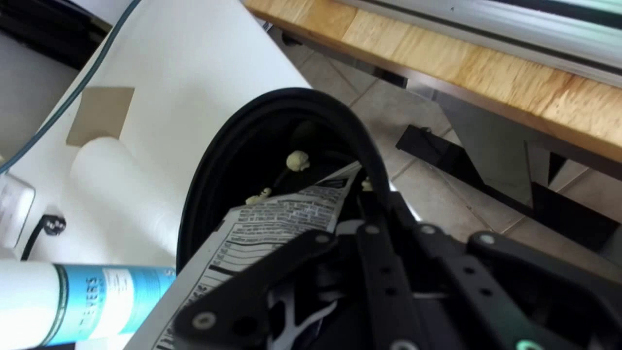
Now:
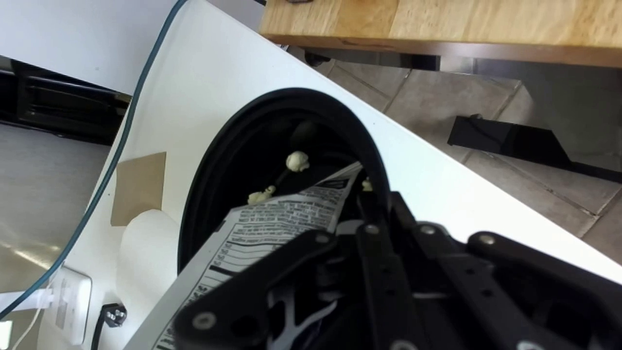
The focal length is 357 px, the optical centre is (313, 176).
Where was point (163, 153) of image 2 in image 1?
[131, 89]
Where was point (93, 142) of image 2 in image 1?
[57, 60]
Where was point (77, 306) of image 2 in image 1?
[16, 212]
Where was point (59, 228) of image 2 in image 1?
[5, 138]
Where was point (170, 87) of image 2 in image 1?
[152, 29]
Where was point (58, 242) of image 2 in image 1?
[4, 152]
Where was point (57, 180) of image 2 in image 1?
[12, 90]
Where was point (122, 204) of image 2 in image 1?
[80, 126]
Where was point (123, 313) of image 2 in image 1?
[62, 224]
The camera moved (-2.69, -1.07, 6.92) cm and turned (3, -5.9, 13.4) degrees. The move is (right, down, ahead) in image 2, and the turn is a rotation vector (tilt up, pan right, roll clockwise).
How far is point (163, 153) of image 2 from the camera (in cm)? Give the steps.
In image 1: (131, 89)
Lens distortion: small
Corrected for the turn = (131, 89) rotated by (-3, 5.9, -13.4) degrees = (164, 150)
Shift in y = 150 - 153 = -3 px, too small to triangulate
Estimated depth ≈ 51.4 cm
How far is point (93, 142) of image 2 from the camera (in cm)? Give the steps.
In image 1: (57, 60)
Lens distortion: small
Corrected for the turn = (57, 60) rotated by (-3, 5.9, -13.4) degrees = (95, 140)
Shift in x = 95 - 93 = 2 px, too small to triangulate
Estimated depth ≈ 149.3 cm
